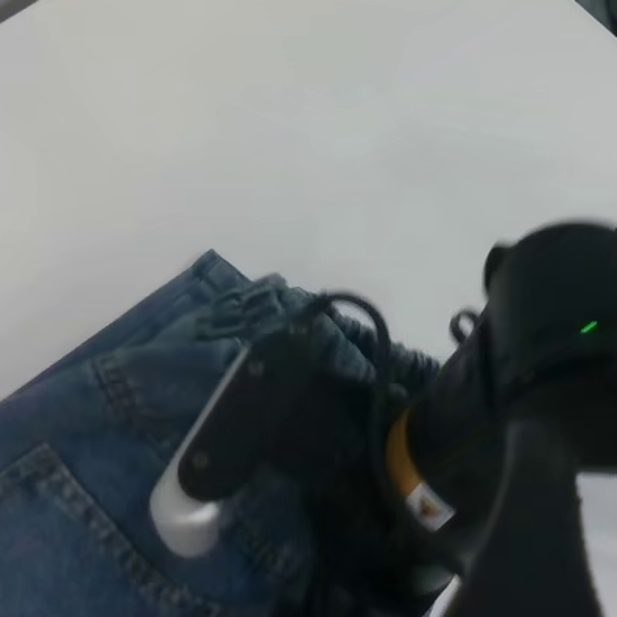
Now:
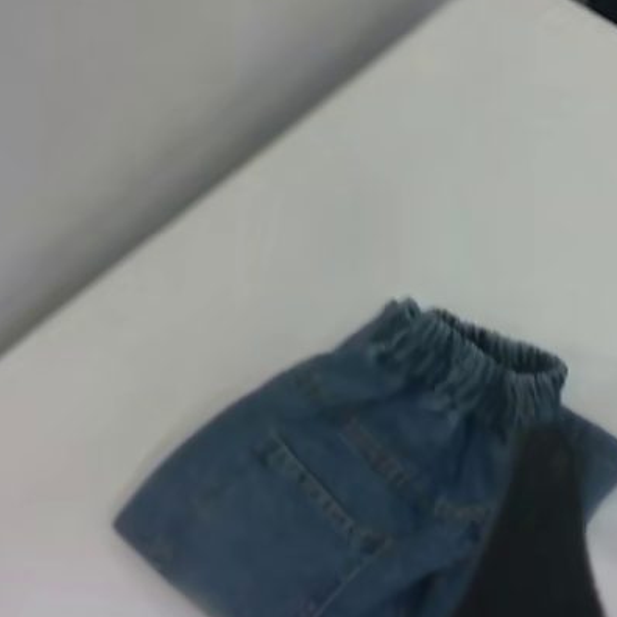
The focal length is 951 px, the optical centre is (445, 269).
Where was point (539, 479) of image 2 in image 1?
on the gripper
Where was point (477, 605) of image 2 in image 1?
on the gripper
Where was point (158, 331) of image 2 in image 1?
out of view
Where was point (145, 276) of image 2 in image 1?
out of view
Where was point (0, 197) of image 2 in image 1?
out of view
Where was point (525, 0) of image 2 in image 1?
out of view
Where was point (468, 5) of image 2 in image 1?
out of view
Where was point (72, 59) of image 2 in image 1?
out of view
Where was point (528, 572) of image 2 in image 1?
on the gripper
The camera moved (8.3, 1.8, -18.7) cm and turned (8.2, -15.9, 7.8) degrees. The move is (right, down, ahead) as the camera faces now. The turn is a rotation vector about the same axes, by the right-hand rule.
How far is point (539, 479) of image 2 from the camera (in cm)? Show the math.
In image 1: it moves with the camera, so can't triangulate
Estimated depth ≈ 10.8 cm
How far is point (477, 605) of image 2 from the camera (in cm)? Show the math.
In image 1: it moves with the camera, so can't triangulate
Estimated depth ≈ 8.6 cm
